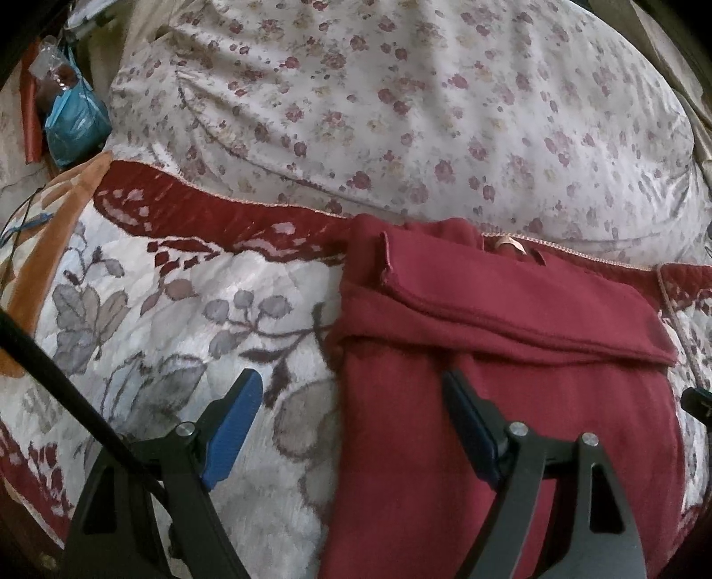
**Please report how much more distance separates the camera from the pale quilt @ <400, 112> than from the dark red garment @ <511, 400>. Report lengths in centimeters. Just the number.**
15.3

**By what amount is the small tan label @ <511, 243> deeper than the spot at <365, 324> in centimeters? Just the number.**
12.2

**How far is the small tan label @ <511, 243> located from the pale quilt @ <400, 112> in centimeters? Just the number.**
22.4

